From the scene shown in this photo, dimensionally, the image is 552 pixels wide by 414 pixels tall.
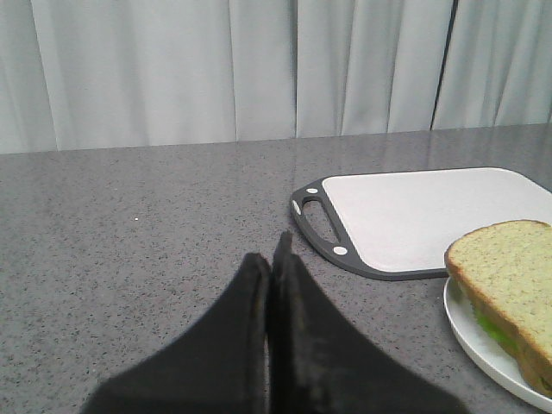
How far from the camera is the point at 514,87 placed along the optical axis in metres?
0.836

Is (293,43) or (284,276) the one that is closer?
(284,276)

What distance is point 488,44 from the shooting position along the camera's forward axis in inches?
31.35

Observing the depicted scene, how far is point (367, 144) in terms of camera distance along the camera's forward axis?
788 mm

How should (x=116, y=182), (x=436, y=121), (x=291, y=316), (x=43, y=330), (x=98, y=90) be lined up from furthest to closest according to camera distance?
(x=436, y=121) > (x=98, y=90) > (x=116, y=182) > (x=43, y=330) > (x=291, y=316)

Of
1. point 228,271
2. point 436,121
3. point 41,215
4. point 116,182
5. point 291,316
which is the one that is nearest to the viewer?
point 291,316

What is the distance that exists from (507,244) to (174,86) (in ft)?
1.882

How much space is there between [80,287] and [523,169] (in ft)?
2.124

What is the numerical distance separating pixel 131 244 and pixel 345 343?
448 millimetres

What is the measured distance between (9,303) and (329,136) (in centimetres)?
59.7

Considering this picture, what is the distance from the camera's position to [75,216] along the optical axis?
1.791 feet

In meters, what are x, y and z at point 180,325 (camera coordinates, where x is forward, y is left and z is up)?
(0.369, 0.083, -0.119)

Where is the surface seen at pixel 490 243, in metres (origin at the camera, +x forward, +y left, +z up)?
(0.375, -0.188, -0.049)

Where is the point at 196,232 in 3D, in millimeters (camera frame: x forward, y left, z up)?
(508, 97, -53)

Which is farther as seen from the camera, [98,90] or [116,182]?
[98,90]

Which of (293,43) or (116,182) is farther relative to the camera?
(293,43)

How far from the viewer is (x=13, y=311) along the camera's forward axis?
1.268ft

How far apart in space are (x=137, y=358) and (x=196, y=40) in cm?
53.4

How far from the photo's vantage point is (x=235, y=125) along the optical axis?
789 millimetres

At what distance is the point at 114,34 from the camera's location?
684 millimetres

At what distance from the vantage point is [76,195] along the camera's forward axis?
600 millimetres

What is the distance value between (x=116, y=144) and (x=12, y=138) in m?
0.168

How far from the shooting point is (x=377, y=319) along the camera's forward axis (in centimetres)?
37.5
